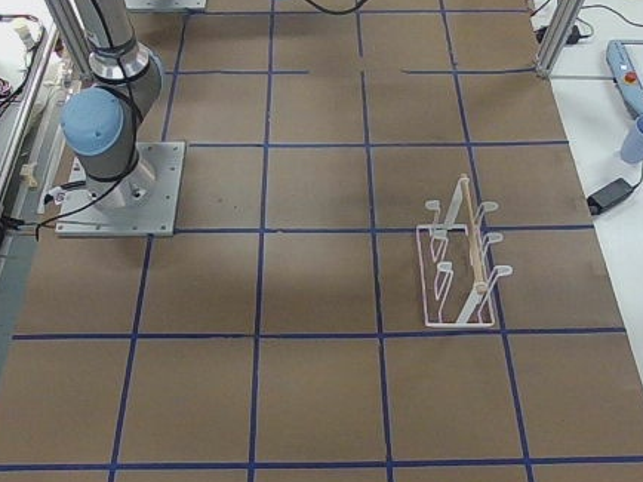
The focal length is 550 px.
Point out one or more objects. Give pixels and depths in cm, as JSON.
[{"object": "black power adapter", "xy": [602, 199], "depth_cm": 128.5}, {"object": "white wire cup rack", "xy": [457, 282], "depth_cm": 111.4}]
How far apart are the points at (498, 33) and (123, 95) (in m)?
1.018
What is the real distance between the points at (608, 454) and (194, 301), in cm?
80.8
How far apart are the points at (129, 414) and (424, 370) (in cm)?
54.9
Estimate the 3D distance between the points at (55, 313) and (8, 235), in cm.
123.9
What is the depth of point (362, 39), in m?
1.495
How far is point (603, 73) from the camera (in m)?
1.520
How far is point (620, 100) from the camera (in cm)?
145.5
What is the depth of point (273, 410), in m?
0.995
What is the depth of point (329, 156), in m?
1.285
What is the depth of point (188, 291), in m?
1.116
